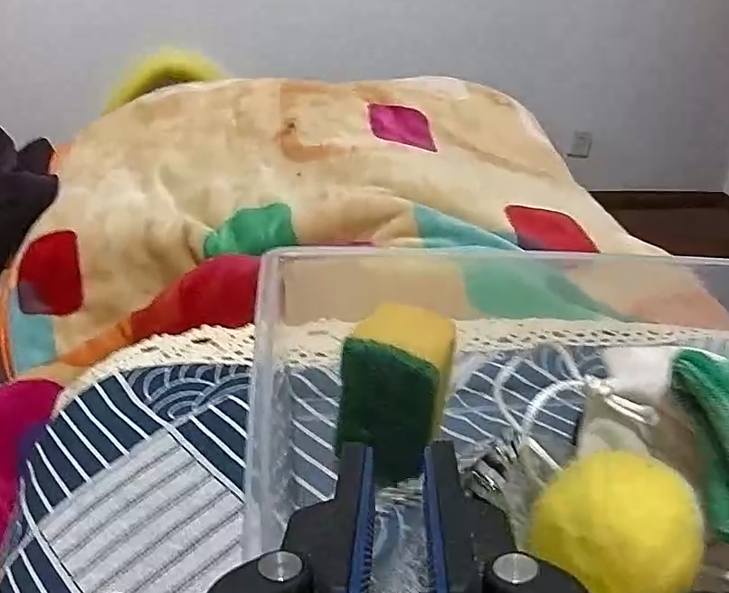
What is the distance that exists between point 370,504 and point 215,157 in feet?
1.893

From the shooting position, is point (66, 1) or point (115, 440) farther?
point (66, 1)

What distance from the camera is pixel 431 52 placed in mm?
1442

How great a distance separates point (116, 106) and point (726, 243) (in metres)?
2.088

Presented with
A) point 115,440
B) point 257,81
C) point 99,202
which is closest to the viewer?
point 115,440

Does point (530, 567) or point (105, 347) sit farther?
point (105, 347)

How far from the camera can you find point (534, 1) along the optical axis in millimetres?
1408

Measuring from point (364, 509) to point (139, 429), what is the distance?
162 millimetres

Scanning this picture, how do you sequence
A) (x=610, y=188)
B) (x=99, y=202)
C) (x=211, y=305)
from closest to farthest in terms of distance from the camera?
(x=211, y=305) → (x=99, y=202) → (x=610, y=188)

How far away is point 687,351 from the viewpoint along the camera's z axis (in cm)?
13.4

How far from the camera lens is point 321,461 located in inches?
8.36

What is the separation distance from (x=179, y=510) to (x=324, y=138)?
0.517 metres

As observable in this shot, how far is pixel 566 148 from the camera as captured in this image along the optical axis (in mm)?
1730

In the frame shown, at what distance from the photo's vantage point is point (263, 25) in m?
1.296

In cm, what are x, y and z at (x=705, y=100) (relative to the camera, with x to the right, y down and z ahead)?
(127.1, -76.4, 172.8)

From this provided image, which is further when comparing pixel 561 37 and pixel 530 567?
pixel 561 37

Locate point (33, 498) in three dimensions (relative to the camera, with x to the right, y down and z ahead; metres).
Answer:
(-0.140, 0.082, 0.192)

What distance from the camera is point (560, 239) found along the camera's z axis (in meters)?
0.540

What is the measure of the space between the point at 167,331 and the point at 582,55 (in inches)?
62.94

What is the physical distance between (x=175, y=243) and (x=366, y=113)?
310 millimetres

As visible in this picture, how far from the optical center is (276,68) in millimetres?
1373

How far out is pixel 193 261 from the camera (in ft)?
1.722

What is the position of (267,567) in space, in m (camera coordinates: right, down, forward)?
(-0.015, 0.040, 0.076)
